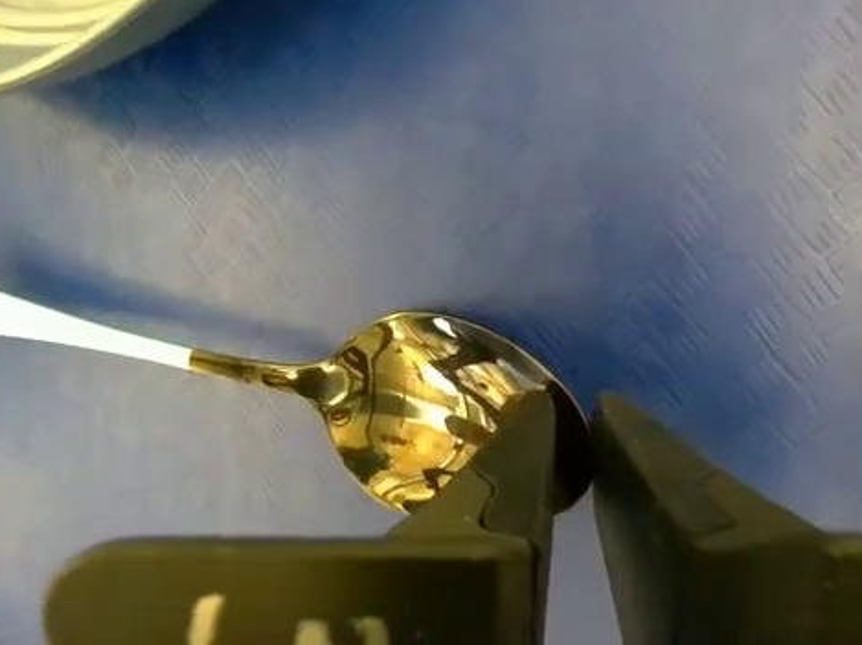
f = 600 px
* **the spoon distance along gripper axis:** 0.6 centimetres
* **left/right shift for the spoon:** 3.0 centimetres left
